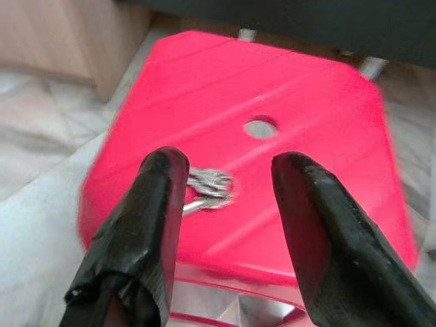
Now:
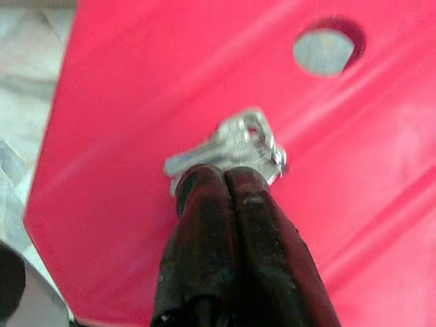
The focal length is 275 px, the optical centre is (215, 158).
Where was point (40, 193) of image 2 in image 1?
[120, 165]
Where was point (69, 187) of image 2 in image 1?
[137, 164]
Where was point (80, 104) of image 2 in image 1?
[145, 129]
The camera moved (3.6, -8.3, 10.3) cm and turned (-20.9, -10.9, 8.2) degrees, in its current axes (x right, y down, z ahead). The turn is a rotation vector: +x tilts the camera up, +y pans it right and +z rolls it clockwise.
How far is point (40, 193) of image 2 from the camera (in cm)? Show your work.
Same point in image 1: (120, 165)
Lens distortion: small
Without the rotation = (120, 165) rotated by (20.9, 10.9, -8.2) degrees = (167, 73)
Disparity in x = 167 − 40 = 127 px
Pixels from centre = 167 − 215 = -48 px
Depth = (focal length × move right − pixels from centre × move ahead) / disparity = (275 × 3.6 − (-48) × 10.3) / 127 = (990 − (-494.4)) / 127 = 1484.4 / 127 = 11.7 cm
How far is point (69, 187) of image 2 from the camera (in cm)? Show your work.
Same point in image 1: (137, 164)
Lens distortion: small
Without the rotation = (137, 164) rotated by (20.9, 10.9, -8.2) degrees = (183, 69)
Disparity in y = 69 − 187 = -118 px
Pixels from centre = 69 − 158 = -89 px
Depth = (focal length × move down − pixels from centre × move ahead) / disparity = (275 × (-8.3) − (-89) × 10.3) / (-118) = (-2282.5 − (-916.7)) / (-118) = -1365.8 / (-118) = 11.6 cm
